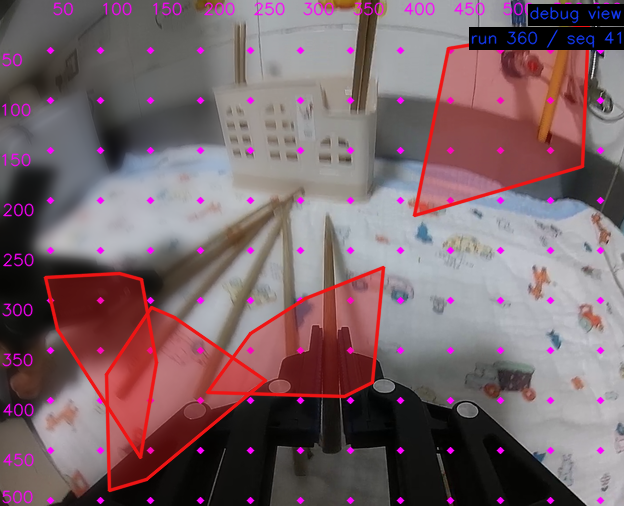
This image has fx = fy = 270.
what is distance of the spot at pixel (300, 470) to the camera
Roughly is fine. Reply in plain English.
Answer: About 11 centimeters from the camera.
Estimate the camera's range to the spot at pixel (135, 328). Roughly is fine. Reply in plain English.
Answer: Roughly 19 centimeters.
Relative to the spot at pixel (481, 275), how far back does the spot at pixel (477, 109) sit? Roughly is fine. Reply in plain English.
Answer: Something like 8 centimeters.
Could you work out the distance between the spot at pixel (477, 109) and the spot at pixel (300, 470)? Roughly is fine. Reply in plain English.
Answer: About 44 centimeters.
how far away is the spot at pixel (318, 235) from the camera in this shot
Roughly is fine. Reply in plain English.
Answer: Roughly 27 centimeters from the viewpoint.
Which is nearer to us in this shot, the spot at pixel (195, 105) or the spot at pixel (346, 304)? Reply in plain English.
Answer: Pretty sure it's the spot at pixel (346, 304).
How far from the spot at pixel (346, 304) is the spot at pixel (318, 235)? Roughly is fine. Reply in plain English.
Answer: That's roughly 9 centimeters.
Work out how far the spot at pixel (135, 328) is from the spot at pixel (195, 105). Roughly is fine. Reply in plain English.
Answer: roughly 41 centimeters
